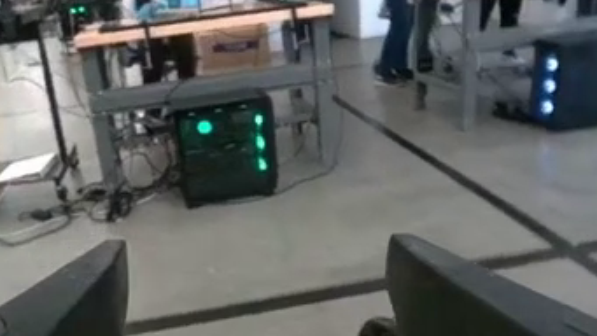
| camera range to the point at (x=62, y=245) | 2.315 m. |
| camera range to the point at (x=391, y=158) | 3.074 m. |
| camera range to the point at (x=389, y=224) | 2.377 m. |
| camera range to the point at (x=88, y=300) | 0.077 m. |
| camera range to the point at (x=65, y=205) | 2.642 m. |
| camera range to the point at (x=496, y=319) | 0.078 m. |
